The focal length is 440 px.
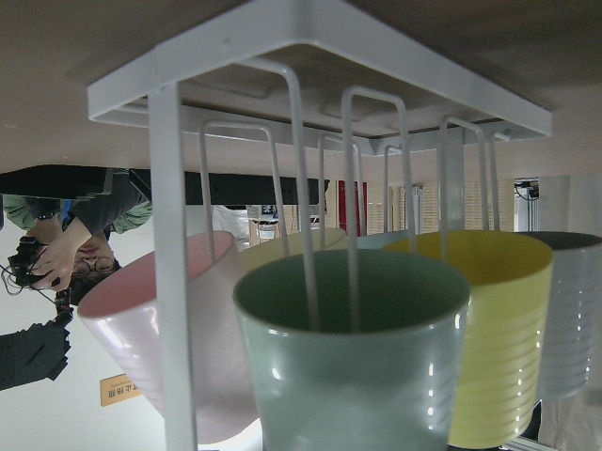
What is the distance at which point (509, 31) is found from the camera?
139 mm

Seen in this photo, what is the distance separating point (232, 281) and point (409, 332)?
0.314 feet

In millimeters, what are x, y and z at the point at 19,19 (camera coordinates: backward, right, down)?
(-124, -81, -60)

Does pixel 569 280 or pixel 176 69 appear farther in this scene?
pixel 569 280

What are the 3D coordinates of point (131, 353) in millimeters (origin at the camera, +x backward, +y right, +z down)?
(-175, -68, 50)

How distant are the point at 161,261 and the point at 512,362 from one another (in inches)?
5.45

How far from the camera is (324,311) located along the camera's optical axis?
6.81 inches

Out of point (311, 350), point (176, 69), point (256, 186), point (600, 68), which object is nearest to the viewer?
point (311, 350)

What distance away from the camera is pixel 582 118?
0.929ft

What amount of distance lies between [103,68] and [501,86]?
173mm

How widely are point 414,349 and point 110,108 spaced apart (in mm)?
146

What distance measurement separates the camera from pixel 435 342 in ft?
0.387

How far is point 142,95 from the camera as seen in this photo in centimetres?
15.6

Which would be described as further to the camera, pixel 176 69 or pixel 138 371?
pixel 138 371

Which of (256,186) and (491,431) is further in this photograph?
(256,186)

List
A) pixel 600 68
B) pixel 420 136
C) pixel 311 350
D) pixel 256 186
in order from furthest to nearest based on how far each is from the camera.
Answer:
pixel 256 186, pixel 420 136, pixel 600 68, pixel 311 350

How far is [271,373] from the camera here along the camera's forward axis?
0.414ft

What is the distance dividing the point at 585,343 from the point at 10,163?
50.0cm

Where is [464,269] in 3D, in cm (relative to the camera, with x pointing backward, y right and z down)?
(-22.1, 8.2, 2.1)

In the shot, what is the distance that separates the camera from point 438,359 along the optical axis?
121 millimetres

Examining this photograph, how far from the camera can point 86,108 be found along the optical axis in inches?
9.01

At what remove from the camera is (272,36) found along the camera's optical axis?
0.109 m

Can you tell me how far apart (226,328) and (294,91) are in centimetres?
10.2
